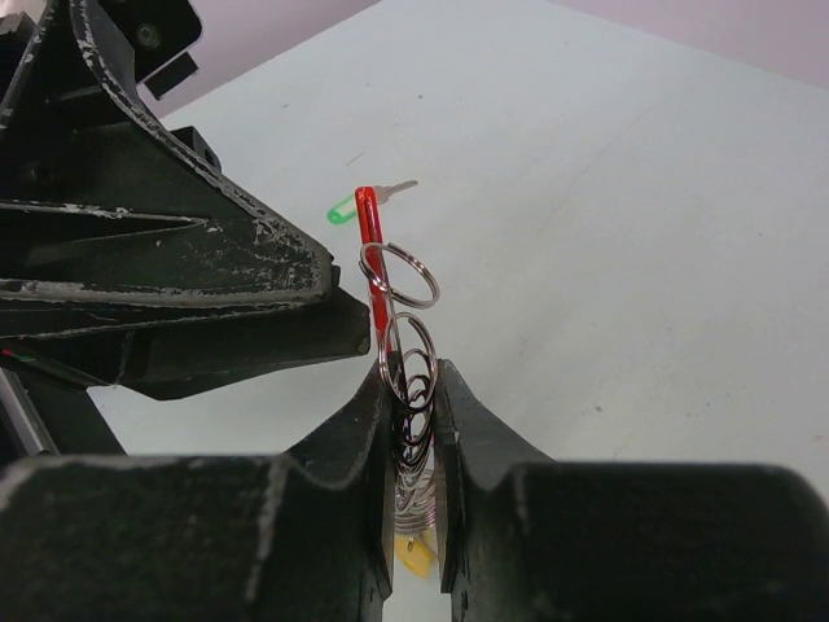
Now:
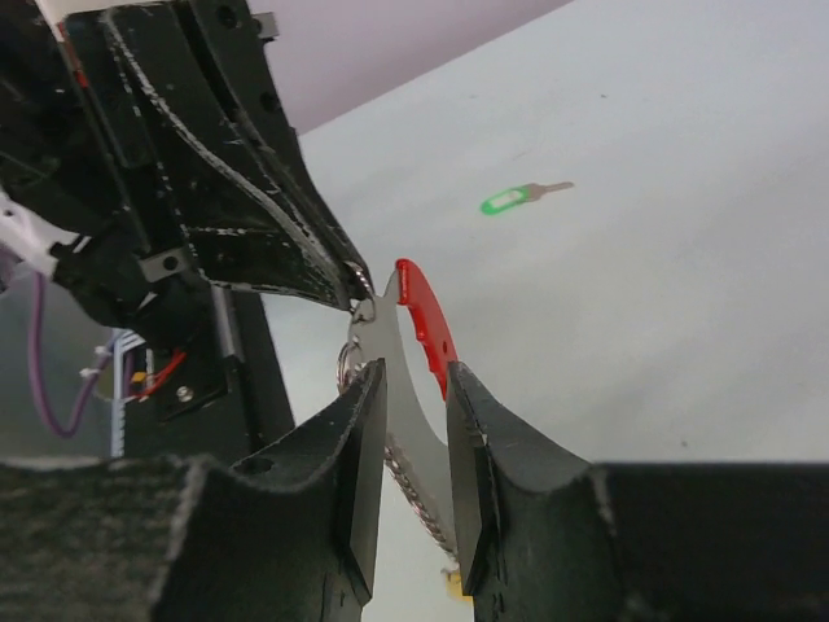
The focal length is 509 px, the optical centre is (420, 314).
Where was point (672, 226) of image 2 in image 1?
[520, 210]
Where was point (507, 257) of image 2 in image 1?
hidden
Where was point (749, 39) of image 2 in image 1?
[530, 45]
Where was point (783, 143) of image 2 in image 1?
[585, 128]
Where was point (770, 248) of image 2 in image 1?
[606, 217]
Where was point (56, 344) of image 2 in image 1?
out of view
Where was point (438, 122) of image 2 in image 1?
[252, 134]
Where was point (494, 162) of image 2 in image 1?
[327, 169]
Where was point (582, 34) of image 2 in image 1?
[381, 42]
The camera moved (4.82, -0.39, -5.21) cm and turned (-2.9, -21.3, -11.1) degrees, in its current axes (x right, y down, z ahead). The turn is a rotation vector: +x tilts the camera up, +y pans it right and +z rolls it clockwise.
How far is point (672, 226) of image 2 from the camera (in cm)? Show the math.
In image 1: (520, 210)
Lens distortion: small
Corrected for the turn = (520, 210) rotated by (2.9, 21.3, 11.1) degrees = (771, 208)
Parallax in x = 771 − 672 = 99 px
Pixels from centre = 771 − 420 = 351 px
Depth = (focal length × move right − pixels from centre × move ahead) / parallax = (509 × 4.82 − 351 × (-5.21)) / 99 = (2453.38 − (-1828.71)) / 99 = 4282.09 / 99 = 43.3 cm
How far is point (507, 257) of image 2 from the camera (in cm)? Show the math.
In image 1: hidden, so can't triangulate
Depth ≈ 47.2 cm
